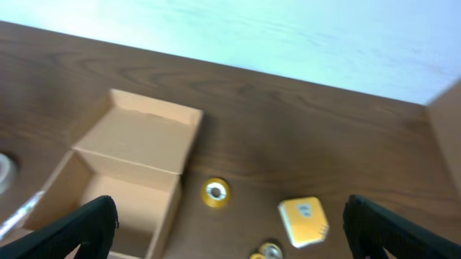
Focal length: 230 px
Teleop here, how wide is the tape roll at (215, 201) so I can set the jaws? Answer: 2.2 inches
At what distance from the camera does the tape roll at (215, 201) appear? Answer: 18.0 inches
